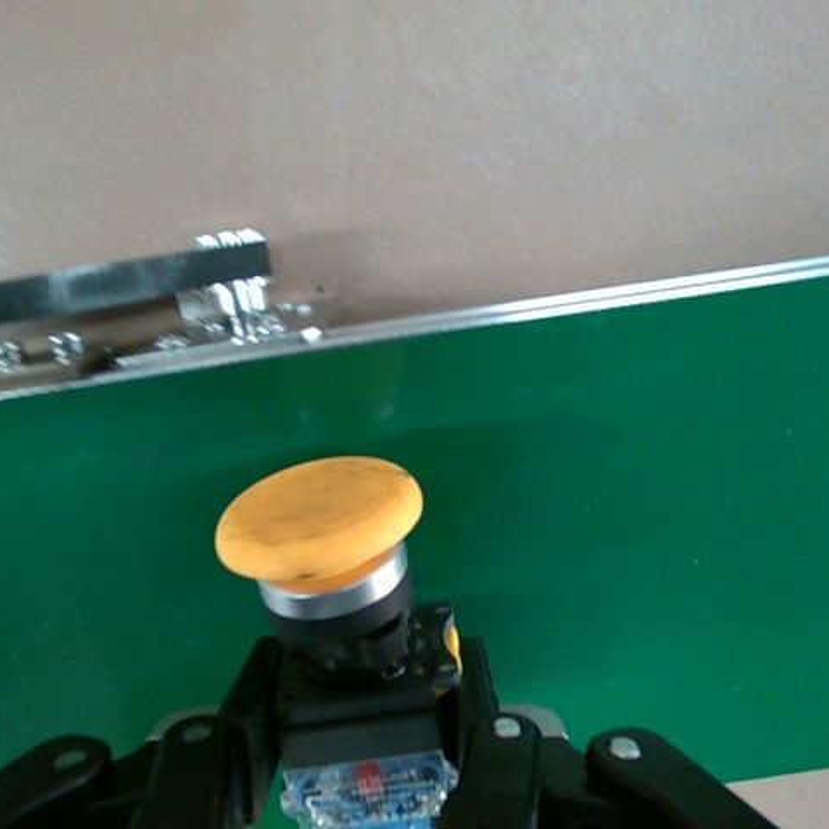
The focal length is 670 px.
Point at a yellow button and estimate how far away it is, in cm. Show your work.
Pixel: (322, 522)
Opposite edges: (219, 559), (421, 491)
Size in the image = √((421 − 219)² + (559 − 491)²) = 213 px
True size ≈ 4.2 cm
Distance from the camera = focal length × true size / size in the image = 670 × 4.2 / 213 = 13.2 cm
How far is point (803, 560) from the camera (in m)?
0.18
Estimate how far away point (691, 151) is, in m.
0.21
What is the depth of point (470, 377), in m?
0.16
